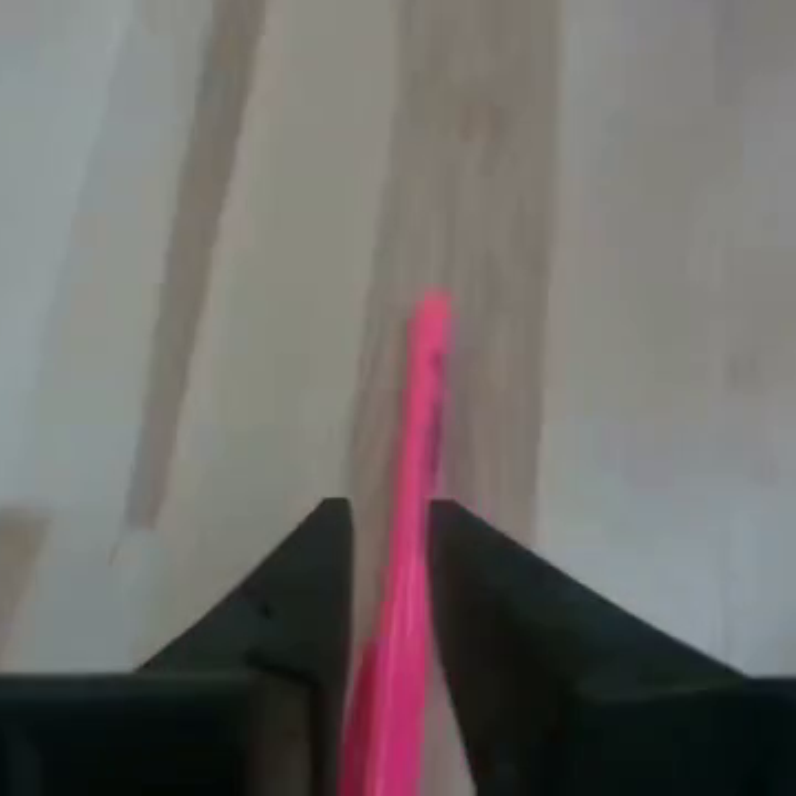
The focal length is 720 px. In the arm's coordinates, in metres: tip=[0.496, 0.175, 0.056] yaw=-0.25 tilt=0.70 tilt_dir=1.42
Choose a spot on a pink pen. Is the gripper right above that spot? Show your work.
Pink pen: pixel (401, 520)
Going straight down, the gripper lands at: (390, 571)
Offset right in the picture ≈ 0.003 m
Offset up in the picture ≈ 0.011 m
Picture right, in the arm's axes = (cos(yaw), sin(yaw)) = (cos(-0.25), sin(-0.25)) = (0.969, -0.247)
Picture up, in the arm's axes = (-sin(yaw), cos(yaw)) = (0.247, 0.969)
Move = offset right × picture right + offset up × picture up = 0.003 × (0.969, -0.247) + 0.011 × (0.247, 0.969) = (0.006, 0.010) m
New position = tip + move = (0.496, 0.175) + (0.006, 0.010) = (0.502, 0.185) m
Distance to move = √(0.006² + 0.010²) = 0.012 m
Lined up (within 0.02 m)? 0.012 < 0.02, so yes
